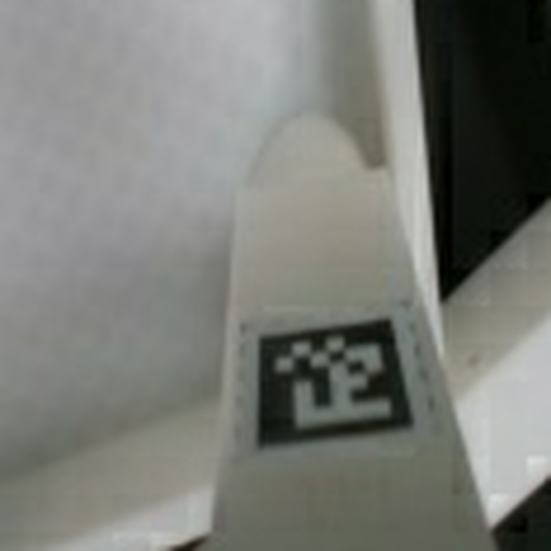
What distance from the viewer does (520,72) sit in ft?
0.564

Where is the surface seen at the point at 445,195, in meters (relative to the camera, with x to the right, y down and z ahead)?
(0.041, -0.011, 0.178)

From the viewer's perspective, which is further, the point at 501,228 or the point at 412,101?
the point at 501,228

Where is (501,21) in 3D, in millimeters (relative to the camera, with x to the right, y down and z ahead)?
(52, -33, 170)

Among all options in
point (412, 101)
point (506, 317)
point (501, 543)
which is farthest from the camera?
point (501, 543)

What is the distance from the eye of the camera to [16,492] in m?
0.161

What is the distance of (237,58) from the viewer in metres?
0.153

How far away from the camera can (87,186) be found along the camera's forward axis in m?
0.152

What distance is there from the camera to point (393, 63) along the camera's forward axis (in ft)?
0.473

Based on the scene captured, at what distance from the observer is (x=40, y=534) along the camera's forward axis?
0.164m

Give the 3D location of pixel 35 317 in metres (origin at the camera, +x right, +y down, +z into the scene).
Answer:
(-0.050, 0.005, 0.158)

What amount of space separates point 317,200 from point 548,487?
0.331ft

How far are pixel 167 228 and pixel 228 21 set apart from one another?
0.028 m

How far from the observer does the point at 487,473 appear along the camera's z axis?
0.531 ft

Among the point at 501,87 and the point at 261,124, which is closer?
the point at 261,124

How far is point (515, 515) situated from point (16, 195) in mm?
133

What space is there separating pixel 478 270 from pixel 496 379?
2.4cm

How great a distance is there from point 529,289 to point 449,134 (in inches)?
1.12

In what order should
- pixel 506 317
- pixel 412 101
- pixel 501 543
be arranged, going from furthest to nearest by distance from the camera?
pixel 501 543 → pixel 506 317 → pixel 412 101

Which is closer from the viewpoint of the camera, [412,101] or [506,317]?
[412,101]

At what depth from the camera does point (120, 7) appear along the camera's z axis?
0.482 feet

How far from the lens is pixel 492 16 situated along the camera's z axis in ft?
0.558
